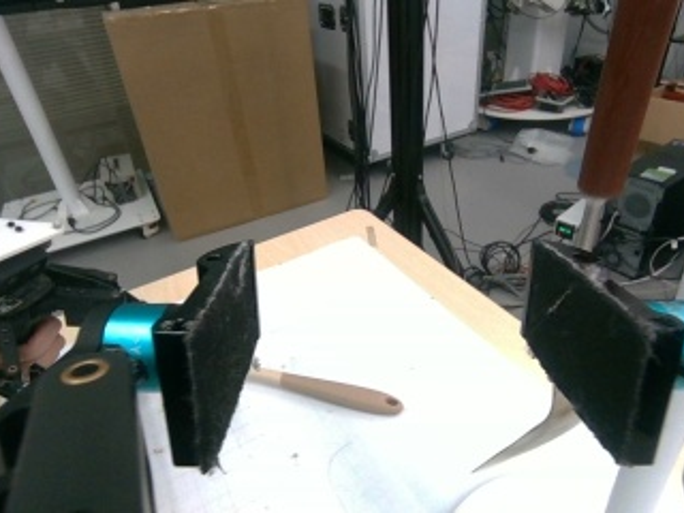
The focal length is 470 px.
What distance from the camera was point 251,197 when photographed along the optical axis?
6.846 feet

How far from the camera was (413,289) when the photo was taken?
62.2 centimetres

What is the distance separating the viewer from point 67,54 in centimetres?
217.6

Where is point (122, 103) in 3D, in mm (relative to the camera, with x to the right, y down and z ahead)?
(-1129, -788, 2386)

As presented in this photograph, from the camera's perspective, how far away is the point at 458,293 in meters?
0.620

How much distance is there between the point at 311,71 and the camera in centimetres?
193.6

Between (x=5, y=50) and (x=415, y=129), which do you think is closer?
(x=415, y=129)

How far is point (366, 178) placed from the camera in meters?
1.455

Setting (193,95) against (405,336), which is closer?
(405,336)

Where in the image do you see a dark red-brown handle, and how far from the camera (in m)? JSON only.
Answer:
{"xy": [627, 86], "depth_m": 0.156}

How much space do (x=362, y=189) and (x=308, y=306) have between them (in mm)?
891

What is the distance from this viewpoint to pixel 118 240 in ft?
6.843

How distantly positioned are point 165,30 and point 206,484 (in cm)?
164.3

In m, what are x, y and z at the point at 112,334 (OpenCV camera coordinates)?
(-0.037, 0.013, 0.075)

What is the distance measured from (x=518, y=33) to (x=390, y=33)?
186.1 centimetres

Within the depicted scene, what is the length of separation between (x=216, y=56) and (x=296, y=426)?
1635mm

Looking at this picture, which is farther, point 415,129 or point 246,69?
point 246,69

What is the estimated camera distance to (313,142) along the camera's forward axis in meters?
2.098
